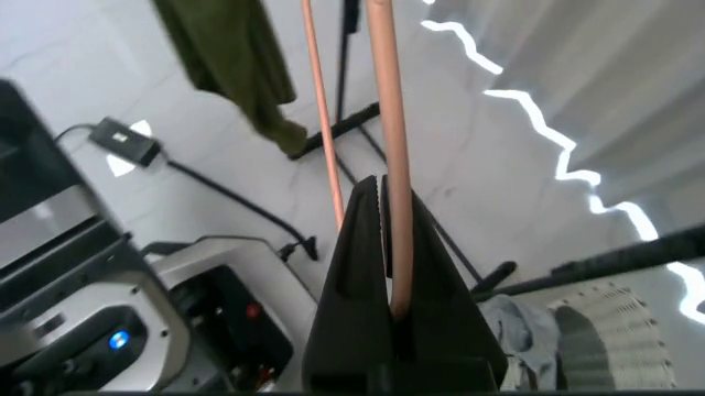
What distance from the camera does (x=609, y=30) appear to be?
1.006 m

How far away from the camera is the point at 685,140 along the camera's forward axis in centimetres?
95.7

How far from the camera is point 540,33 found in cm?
116.3

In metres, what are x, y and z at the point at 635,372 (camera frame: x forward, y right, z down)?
(0.718, 0.583, 0.355)

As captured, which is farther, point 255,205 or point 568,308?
point 255,205

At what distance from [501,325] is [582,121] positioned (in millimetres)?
945

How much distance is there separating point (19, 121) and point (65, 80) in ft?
3.400

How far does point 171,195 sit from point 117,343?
2.803ft

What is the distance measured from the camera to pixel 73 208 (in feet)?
1.375

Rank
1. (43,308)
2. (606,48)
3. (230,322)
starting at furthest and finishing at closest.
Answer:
(606,48)
(230,322)
(43,308)

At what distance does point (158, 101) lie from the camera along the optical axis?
126.5cm

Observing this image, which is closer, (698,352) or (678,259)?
(678,259)

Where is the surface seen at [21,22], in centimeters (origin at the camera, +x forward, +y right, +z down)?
(130.1, -121.4, -65.4)

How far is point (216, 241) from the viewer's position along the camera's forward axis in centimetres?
88.7

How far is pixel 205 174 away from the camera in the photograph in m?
1.201

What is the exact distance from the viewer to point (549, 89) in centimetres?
127.2

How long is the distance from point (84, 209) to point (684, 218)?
151.6cm

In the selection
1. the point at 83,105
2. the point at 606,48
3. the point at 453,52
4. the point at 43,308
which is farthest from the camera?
the point at 453,52

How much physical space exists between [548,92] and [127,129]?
146.7 centimetres

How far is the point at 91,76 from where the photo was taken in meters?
1.263

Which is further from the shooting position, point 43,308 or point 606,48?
point 606,48

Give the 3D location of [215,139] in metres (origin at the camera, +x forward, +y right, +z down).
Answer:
(1.255, -0.474, -0.212)

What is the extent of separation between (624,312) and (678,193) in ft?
1.944
